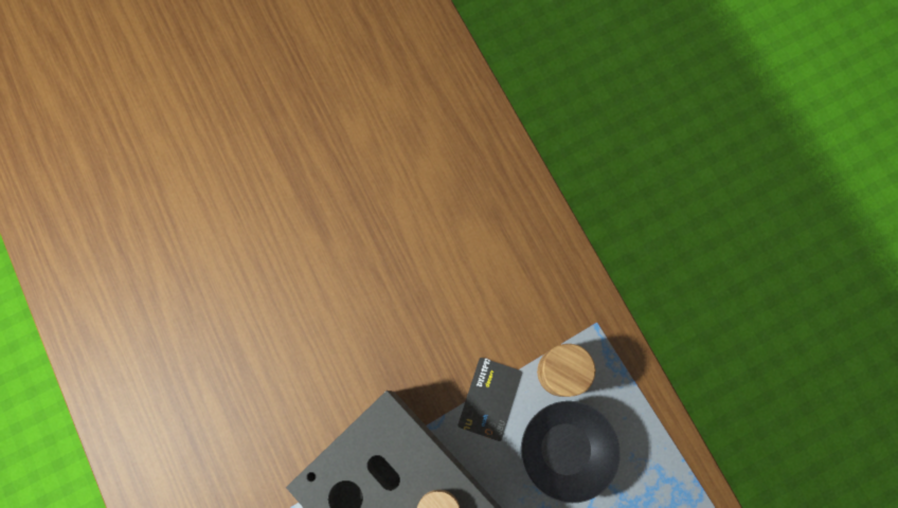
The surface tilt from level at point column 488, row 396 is 0 deg.
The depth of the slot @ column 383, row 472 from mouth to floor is 39 millimeters.
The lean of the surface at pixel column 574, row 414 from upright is 43 deg.
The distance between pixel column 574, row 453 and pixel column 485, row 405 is 115 millimeters.
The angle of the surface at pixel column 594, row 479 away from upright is 40 deg.
